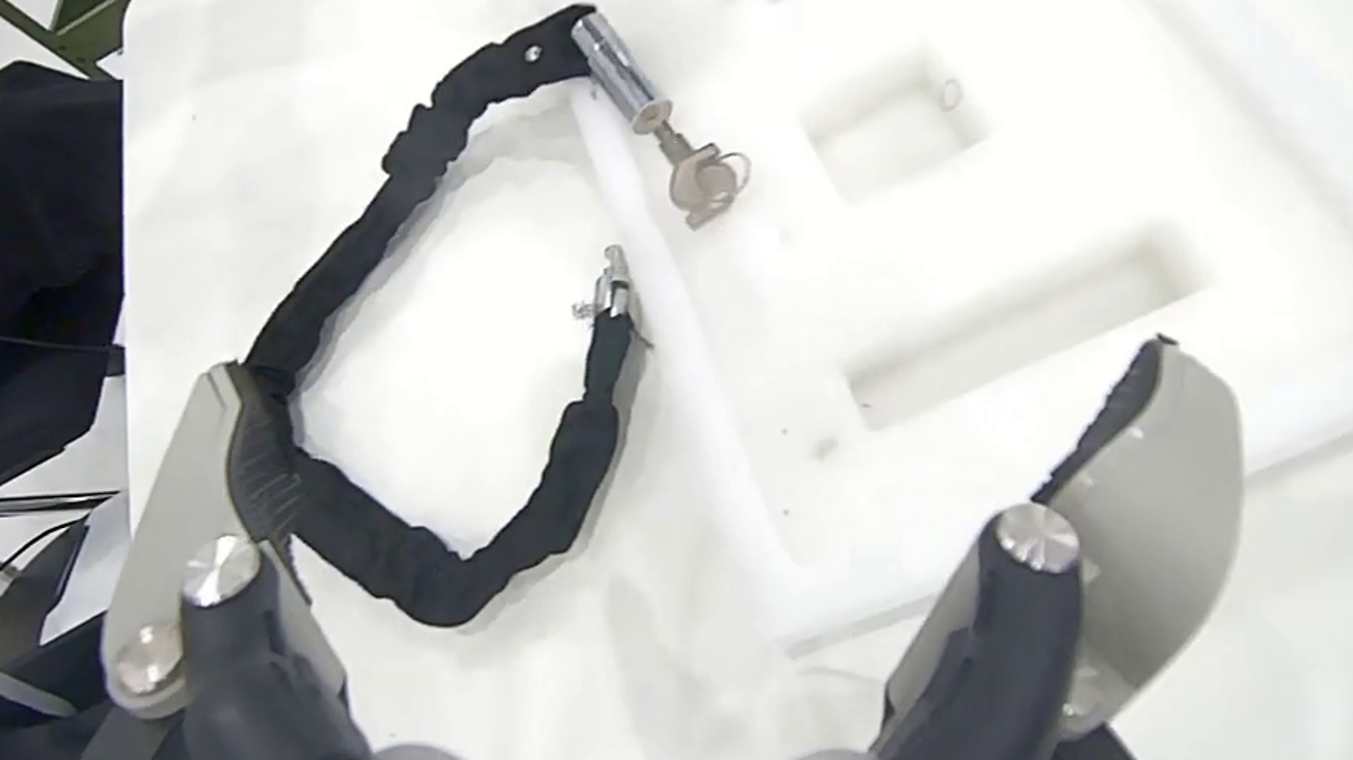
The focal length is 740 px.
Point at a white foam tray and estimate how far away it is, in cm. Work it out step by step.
Position in the image: (1025, 145)
Edges: (642, 295), (1274, 35)
Apparent size = sqrt((1274 - 642)^2 + (295 - 35)^2) = 683 px
True size: about 21.8 cm
Depth = focal length * true size / apparent size = 740 * 21.8 / 683 = 23.6 cm
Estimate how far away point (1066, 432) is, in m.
0.195
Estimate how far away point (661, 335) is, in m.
0.250
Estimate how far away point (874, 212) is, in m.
0.243
